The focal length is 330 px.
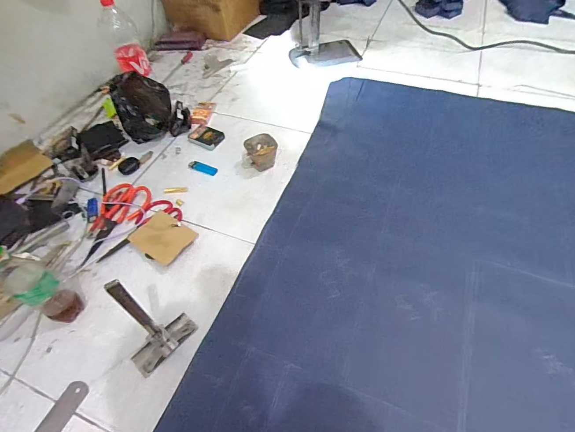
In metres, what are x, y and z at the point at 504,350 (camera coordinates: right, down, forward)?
(0.359, 0.223, 0.544)

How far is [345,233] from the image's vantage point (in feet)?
2.231

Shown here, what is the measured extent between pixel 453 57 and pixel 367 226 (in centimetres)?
81.1

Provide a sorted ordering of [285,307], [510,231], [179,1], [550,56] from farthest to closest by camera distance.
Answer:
1. [179,1]
2. [550,56]
3. [510,231]
4. [285,307]

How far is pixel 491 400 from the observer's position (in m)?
0.500

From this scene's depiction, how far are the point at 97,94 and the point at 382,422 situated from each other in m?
1.220

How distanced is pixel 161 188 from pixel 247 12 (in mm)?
944

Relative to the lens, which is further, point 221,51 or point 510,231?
point 221,51

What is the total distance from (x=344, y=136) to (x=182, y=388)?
70.7 cm

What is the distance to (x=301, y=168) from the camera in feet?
2.723

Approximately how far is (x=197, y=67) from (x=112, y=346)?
0.984 metres

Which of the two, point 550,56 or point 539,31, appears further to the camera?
point 539,31

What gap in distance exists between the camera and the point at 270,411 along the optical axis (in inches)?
19.46

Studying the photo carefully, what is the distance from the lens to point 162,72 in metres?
1.181

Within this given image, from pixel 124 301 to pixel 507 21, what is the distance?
5.365 ft

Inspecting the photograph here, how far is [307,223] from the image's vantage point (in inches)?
27.48

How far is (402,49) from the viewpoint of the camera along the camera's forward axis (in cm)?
117.1

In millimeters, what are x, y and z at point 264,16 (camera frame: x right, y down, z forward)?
(-99, -869, 1433)

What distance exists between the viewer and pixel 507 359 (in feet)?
1.757

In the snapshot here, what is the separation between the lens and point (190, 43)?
129.8 cm

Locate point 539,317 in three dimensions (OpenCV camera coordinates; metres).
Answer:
(0.439, 0.177, 0.573)

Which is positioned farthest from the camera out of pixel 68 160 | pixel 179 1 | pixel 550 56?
pixel 179 1
